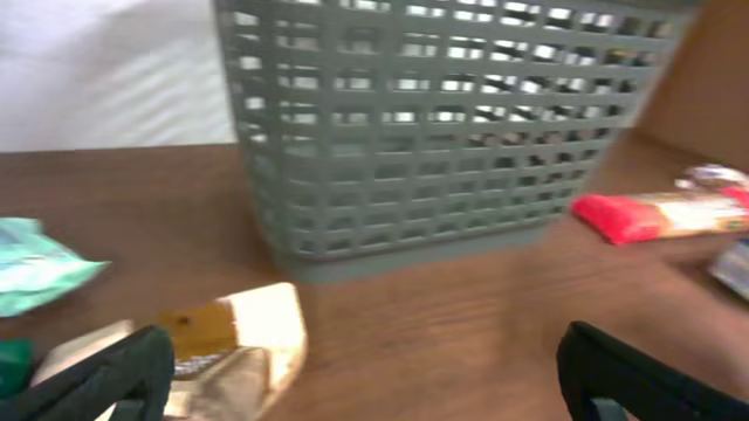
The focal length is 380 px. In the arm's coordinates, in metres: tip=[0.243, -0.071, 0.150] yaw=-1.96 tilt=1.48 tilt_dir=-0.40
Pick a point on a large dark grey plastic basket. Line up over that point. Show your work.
Large dark grey plastic basket: at (430, 110)
Spot straight below the gripper: below the picture
Gap right in the picture ≈ 0.036 m
Gap up in the picture ≈ 0.194 m
Picture right, in the arm's axes = (cos(yaw), sin(yaw)) = (cos(-1.96), sin(-1.96)) = (-0.379, -0.925)
Picture up, in the arm's axes = (-sin(yaw), cos(yaw)) = (0.925, -0.379)
Move = gap right × picture right + gap up × picture up = 0.036 × (-0.379, -0.925) + 0.194 × (0.925, -0.379) = (0.166, -0.107) m
New position = tip + move = (0.243, -0.071) + (0.166, -0.107) = (0.409, -0.178) m
Length of the move = √(0.166² + (-0.107)²) = 0.197 m
Lined up before the move (within 0.02 m)? 0.197 ≥ 0.02, so no
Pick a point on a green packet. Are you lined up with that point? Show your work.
Green packet: at (45, 270)
Spot straight below the gripper: below the picture
Gap right in the picture ≈ -0.226 m
Gap up in the picture ≈ 0.144 m
Picture right, in the arm's axes = (cos(yaw), sin(yaw)) = (cos(-1.96), sin(-1.96)) = (-0.379, -0.925)
Picture up, in the arm's axes = (-sin(yaw), cos(yaw)) = (0.925, -0.379)
Move = gap right × picture right + gap up × picture up = -0.226 × (-0.379, -0.925) + 0.144 × (0.925, -0.379) = (0.219, 0.154) m
New position = tip + move = (0.243, -0.071) + (0.219, 0.154) = (0.462, 0.083) m
Length of the move = √(0.219² + 0.154²) = 0.268 m
Lined up (within 0.02 m)? 0.268 ≥ 0.02, so no
